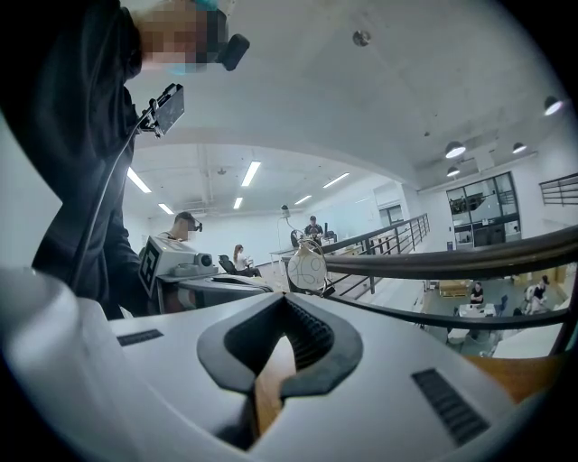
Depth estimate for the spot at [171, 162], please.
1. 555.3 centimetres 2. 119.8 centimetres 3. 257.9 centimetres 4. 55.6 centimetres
3
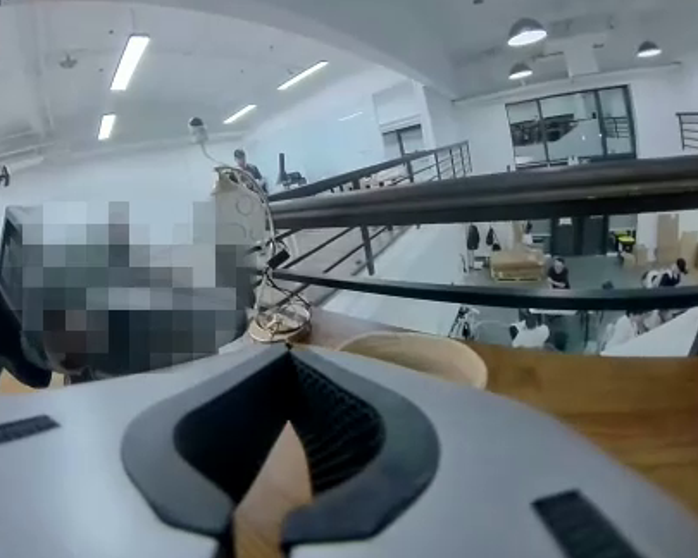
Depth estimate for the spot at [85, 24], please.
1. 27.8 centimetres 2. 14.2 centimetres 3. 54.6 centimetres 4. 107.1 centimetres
4
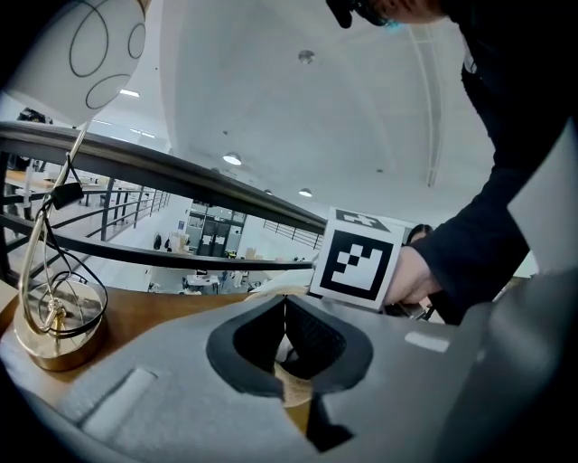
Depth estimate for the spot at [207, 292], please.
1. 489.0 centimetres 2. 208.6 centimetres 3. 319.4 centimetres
1
